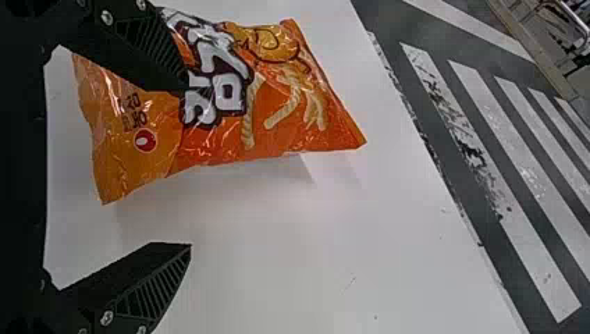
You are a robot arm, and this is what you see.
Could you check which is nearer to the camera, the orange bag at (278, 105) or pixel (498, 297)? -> The orange bag at (278, 105)
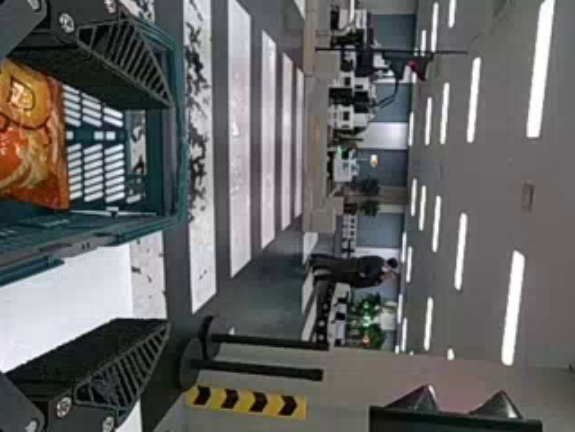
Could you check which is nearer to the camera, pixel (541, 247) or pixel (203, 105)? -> Pixel (203, 105)
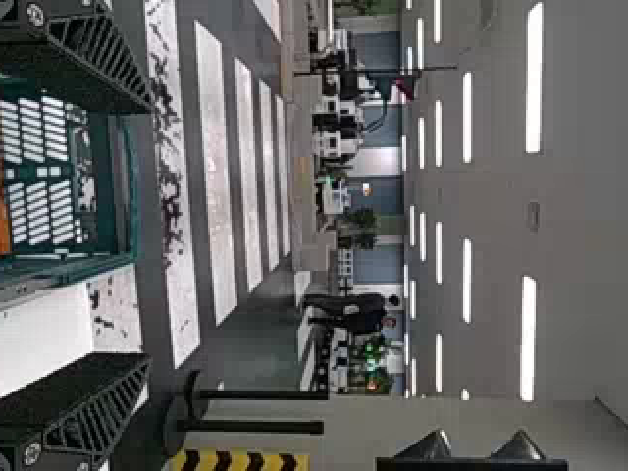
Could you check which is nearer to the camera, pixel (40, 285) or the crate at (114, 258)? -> Pixel (40, 285)
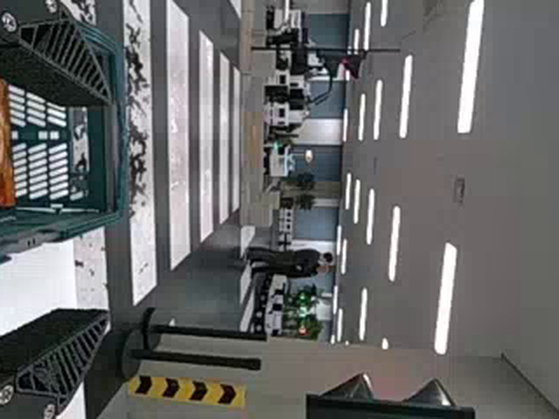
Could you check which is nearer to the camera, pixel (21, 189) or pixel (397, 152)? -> Pixel (21, 189)
